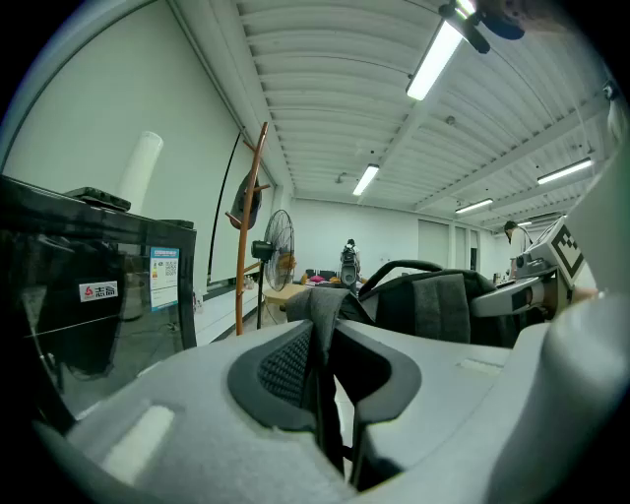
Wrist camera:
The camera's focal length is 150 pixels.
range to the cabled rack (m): not in frame
distance from camera to the coat rack (m): 0.64
farther target (the surface at <243, 300>, the surface at <377, 193>): surface at <377, 193>
camera-to-surface at <304, 279> distance (m): 3.73
